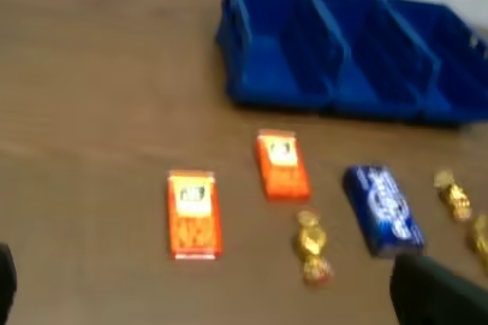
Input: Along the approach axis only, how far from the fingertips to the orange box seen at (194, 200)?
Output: 24.0 centimeters
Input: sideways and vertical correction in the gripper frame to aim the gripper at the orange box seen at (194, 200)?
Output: left 1.6 centimeters, then down 16.1 centimeters
